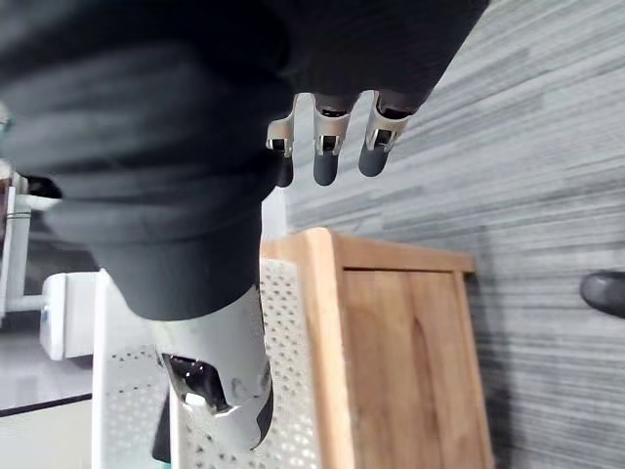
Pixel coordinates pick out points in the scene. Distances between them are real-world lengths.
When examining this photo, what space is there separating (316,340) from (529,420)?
0.468 meters

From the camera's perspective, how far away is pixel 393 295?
1.143ft

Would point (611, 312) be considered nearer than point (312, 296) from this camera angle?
No

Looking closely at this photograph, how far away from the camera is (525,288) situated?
0.495 meters

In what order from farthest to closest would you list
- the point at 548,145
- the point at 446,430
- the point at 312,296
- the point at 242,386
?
the point at 548,145 → the point at 446,430 → the point at 312,296 → the point at 242,386

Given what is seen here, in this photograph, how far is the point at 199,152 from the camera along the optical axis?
0.050 metres

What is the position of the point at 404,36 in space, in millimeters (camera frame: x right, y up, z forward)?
(21, 43, 60)

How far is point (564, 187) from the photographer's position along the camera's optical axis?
0.468 meters

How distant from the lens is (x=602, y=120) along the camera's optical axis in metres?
0.439

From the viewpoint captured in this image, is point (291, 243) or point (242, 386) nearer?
point (242, 386)

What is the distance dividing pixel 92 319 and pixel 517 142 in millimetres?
849

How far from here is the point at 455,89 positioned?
0.596 meters

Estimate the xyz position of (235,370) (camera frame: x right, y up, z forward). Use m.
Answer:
(-0.017, -0.032, 0.075)

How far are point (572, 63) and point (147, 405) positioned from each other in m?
0.801

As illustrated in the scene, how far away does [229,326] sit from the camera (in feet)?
0.228

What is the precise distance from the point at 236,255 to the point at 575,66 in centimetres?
67.0

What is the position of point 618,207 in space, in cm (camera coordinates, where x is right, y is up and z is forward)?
(46.2, 5.5, 42.3)

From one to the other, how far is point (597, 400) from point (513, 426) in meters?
0.133

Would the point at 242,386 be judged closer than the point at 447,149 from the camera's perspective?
Yes

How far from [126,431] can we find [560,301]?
638mm

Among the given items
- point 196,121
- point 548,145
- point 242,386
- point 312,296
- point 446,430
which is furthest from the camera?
point 548,145

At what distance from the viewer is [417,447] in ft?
1.031

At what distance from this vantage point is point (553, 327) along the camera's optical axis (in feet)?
1.535
